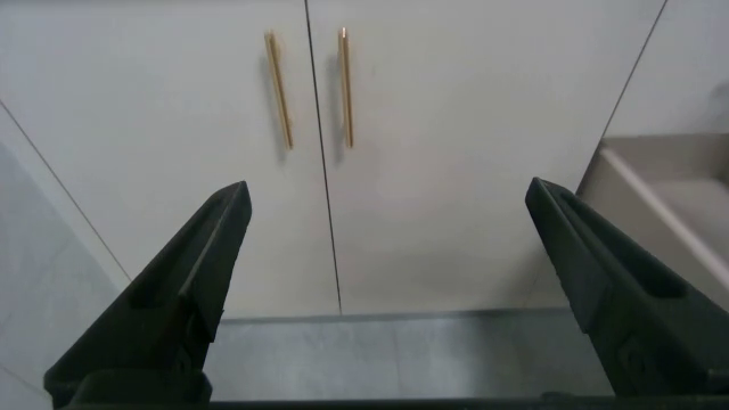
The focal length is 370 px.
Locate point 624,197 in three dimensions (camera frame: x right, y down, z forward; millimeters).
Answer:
(377, -17, 530)

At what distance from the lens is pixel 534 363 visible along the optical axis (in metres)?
0.846

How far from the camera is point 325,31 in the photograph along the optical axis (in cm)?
41.8

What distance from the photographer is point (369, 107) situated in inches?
19.18

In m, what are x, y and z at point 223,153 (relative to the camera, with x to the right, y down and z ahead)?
(-0.197, -0.079, 0.520)

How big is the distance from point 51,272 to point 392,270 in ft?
1.841

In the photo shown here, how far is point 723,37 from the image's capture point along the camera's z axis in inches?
17.63

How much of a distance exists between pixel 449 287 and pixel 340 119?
45.1 cm

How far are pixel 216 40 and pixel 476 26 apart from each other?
297 mm

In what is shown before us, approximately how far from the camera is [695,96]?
1.648ft

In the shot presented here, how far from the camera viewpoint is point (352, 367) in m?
0.853

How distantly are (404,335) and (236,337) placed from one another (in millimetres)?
414

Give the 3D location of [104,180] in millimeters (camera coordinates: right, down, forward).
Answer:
(-380, -43, 537)

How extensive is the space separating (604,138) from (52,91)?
743 millimetres

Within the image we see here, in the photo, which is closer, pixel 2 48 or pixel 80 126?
pixel 2 48

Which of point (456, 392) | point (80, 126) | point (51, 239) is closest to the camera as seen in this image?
point (80, 126)

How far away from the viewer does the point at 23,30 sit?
39.7 cm

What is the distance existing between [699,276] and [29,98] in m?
0.821

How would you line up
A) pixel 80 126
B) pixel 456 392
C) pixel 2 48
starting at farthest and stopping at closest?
pixel 456 392, pixel 80 126, pixel 2 48

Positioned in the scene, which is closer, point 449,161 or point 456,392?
point 449,161

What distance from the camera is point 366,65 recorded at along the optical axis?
1.468 ft

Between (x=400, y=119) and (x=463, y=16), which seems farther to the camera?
(x=400, y=119)

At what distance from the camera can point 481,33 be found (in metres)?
0.428
